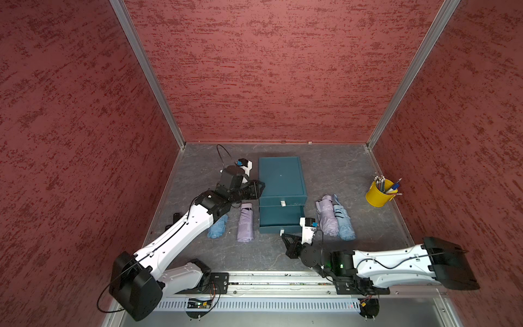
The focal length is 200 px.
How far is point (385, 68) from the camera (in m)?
0.907
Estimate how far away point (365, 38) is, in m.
0.809
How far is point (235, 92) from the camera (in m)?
0.998
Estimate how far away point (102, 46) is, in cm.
66.5
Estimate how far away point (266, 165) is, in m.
0.842
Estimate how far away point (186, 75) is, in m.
0.931
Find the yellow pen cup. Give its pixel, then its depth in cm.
(376, 197), 92.1 cm
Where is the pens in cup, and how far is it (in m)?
(380, 180), 0.855 m
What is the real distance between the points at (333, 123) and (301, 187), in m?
0.563
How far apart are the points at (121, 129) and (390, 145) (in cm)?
128.3
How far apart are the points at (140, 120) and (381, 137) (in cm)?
127.5
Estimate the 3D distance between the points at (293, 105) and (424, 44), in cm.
59.2
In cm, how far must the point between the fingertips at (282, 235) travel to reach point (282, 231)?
1.6
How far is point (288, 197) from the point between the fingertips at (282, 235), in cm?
14.3
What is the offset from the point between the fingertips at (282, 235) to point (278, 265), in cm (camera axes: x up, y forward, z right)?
-14.1, 4.3, -1.4
